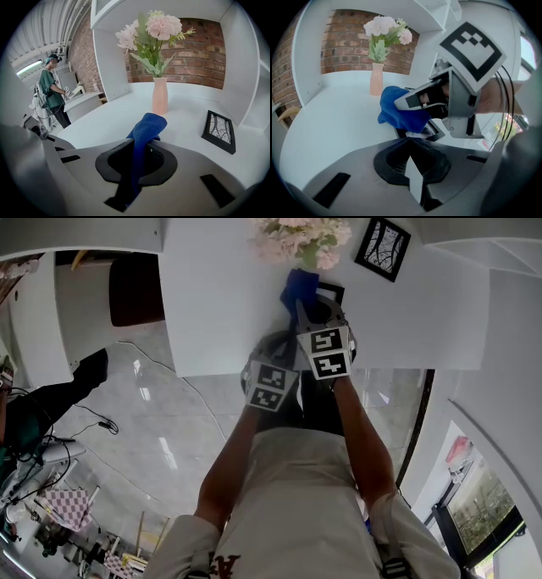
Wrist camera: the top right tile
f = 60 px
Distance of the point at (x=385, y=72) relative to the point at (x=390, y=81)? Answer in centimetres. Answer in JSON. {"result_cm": 8.5}
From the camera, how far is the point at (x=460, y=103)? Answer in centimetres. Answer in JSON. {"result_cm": 6.5}
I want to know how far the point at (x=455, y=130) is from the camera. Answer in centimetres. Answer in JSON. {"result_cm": 9.6}
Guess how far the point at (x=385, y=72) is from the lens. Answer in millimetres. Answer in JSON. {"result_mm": 438}
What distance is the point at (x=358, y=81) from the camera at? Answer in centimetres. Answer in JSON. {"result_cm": 34.3}
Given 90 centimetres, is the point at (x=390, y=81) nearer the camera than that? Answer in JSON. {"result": true}
